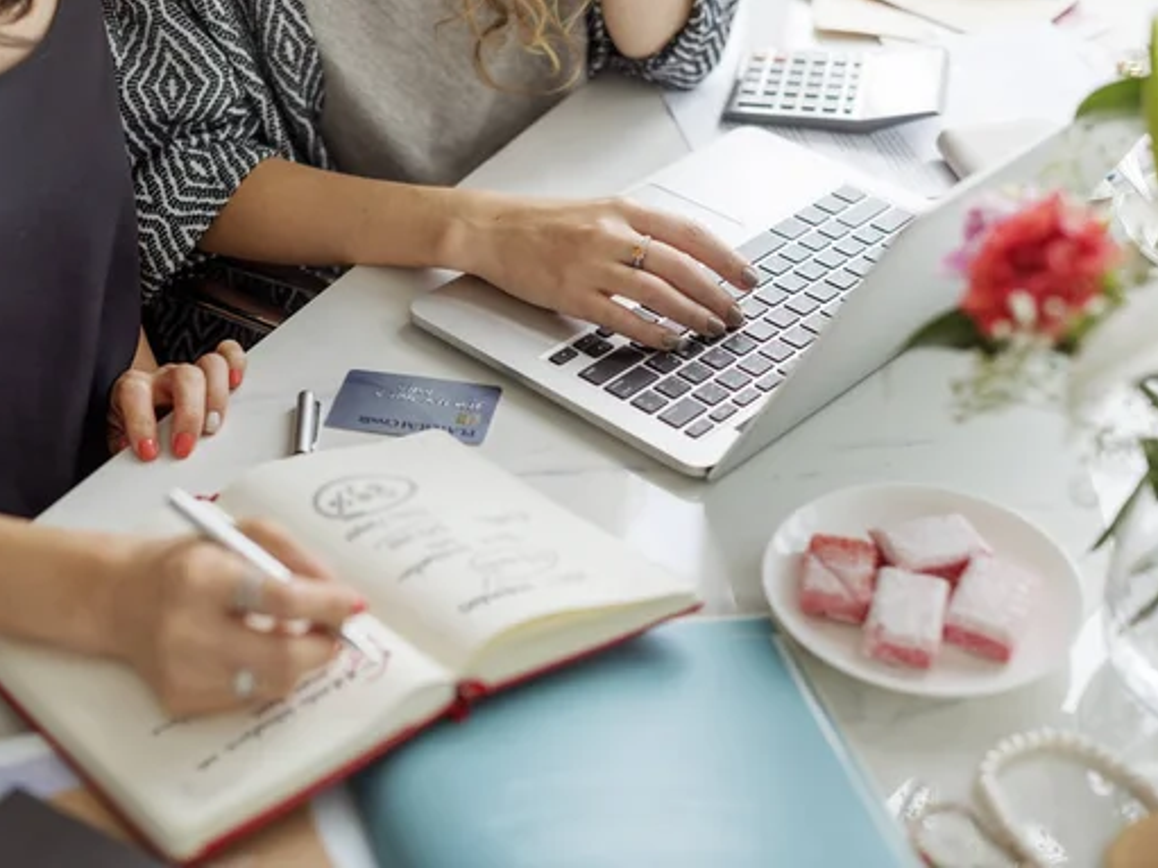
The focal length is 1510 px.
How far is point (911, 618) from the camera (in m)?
0.75
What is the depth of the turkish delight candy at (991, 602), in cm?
75.2
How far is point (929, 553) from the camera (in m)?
0.79
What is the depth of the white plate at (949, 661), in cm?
78.7
